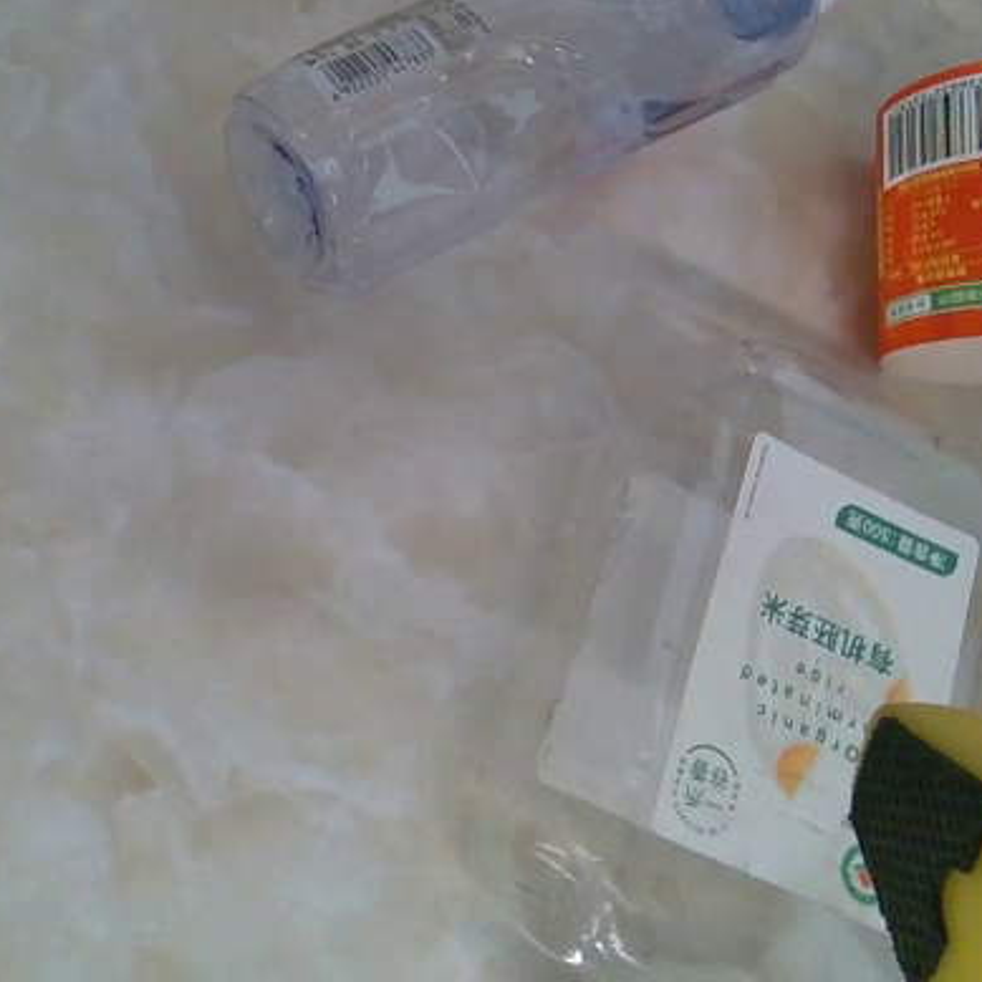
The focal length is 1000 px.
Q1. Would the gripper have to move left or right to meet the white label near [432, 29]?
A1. Right, judging by the image.

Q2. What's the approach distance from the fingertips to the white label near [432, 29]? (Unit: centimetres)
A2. 16.2 centimetres from the fingertips.

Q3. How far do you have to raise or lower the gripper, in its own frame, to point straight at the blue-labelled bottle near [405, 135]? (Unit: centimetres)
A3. Shift 2.7 centimetres up.

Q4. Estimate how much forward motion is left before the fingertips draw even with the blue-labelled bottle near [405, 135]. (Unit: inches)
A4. About 5.7 inches.

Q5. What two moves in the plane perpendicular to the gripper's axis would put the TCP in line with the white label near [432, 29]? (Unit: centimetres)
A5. Go 1.5 centimetres right and 4.6 centimetres up.

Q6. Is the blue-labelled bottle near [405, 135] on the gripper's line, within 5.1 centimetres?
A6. yep

